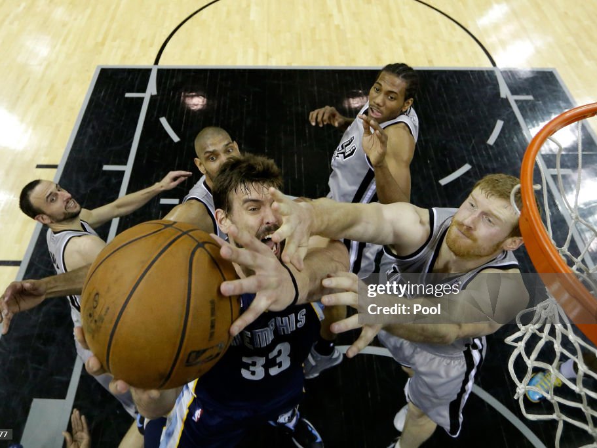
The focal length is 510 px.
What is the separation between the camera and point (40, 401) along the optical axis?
328 centimetres

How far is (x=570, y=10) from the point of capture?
21.9ft

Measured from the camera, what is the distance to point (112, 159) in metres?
4.79

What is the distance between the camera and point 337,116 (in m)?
3.98

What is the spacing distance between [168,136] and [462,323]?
11.8ft

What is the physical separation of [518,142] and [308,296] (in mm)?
3777

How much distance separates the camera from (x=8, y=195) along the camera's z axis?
4.56 m

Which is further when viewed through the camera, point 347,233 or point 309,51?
point 309,51

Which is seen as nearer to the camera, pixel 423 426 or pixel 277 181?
pixel 277 181

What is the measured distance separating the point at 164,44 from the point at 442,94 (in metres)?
3.30

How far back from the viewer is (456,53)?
598 centimetres

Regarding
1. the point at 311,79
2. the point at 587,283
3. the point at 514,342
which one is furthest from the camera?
the point at 311,79

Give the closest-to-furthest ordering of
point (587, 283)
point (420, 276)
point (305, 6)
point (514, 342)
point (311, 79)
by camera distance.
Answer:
point (587, 283)
point (420, 276)
point (514, 342)
point (311, 79)
point (305, 6)

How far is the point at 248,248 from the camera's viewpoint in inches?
66.2

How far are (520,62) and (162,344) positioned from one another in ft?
18.5

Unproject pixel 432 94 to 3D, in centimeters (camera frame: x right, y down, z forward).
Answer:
(143, -138, 544)

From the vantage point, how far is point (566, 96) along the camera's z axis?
547cm

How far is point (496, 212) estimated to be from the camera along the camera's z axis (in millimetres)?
2377

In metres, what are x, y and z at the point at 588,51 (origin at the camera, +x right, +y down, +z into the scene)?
(3.45, -2.05, 6.09)

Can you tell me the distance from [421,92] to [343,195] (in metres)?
2.38

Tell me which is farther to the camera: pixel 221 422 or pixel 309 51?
pixel 309 51

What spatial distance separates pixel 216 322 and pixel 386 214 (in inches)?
40.6

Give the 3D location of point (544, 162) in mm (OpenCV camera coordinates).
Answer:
(2316, -574, 4818)
